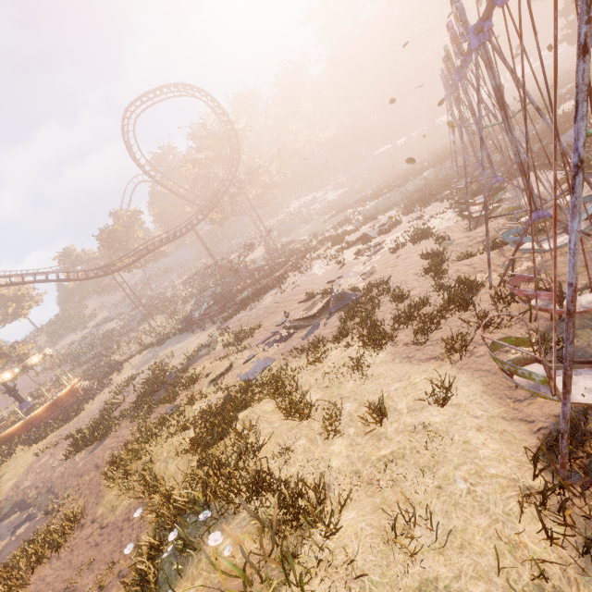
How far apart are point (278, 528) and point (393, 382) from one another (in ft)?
13.4

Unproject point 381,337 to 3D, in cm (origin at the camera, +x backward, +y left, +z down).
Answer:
(-902, -261, 125)

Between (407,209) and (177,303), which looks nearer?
(407,209)

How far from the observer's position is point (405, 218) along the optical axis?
73.5 feet

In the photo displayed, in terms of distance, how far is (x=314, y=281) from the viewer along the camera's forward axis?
19969 mm

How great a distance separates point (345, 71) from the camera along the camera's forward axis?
66.6 meters

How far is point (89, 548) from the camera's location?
25.5 feet

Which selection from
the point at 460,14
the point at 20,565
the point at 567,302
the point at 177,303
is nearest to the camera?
the point at 567,302

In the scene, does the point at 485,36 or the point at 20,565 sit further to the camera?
the point at 20,565

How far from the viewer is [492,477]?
4.48 metres

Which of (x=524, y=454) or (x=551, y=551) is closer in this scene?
(x=551, y=551)

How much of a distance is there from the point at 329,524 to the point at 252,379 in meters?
7.42

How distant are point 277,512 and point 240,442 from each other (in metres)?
2.63

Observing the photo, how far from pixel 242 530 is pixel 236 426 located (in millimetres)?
3405

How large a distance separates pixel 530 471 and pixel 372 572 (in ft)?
8.92

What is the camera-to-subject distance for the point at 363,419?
6445 mm

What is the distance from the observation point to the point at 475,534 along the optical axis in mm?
3938

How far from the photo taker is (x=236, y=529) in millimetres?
5410

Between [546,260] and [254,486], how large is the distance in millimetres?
10304

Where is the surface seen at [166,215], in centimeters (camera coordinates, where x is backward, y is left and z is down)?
(-7950, 3491, -2174)

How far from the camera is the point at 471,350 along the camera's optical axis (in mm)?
6871

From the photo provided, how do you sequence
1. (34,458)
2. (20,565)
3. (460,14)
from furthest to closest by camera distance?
(34,458), (20,565), (460,14)

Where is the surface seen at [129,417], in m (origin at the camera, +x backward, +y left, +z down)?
(-14.67, 8.23, 6.03)
